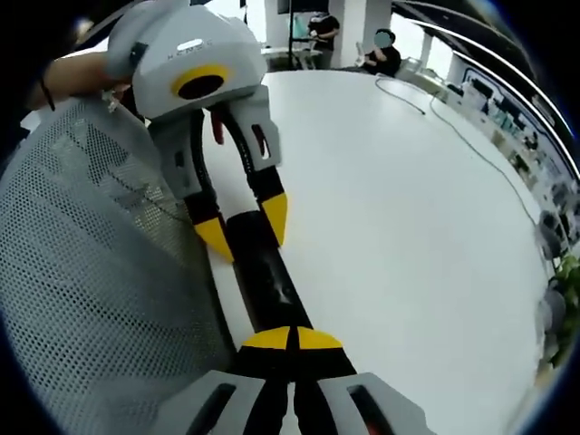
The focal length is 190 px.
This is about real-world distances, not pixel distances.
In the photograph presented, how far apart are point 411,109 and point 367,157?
1.320ft

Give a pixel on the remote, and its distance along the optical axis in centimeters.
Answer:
(267,285), 15.1 centimeters

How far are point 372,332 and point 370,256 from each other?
73 mm

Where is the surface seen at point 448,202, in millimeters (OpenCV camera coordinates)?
(235, -45, 212)

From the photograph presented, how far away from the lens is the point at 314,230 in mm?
189

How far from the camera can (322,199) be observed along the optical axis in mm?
209

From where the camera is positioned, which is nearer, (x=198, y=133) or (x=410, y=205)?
(x=198, y=133)

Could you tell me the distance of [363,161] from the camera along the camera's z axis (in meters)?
0.247

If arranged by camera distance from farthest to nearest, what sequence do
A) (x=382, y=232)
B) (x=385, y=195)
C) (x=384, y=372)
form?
(x=385, y=195), (x=382, y=232), (x=384, y=372)

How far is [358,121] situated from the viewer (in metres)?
0.316

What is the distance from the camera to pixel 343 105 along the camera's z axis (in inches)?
14.18

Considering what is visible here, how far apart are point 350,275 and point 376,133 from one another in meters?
0.278

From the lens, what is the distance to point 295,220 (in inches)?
7.69

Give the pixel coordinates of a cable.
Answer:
(453,128)

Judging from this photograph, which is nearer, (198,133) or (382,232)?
(198,133)

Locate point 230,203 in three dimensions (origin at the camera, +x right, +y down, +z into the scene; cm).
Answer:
(-6.7, -3.3, 20.9)

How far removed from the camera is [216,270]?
6.60 inches

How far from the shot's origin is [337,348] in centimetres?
7.6

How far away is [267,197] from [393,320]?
0.153 m
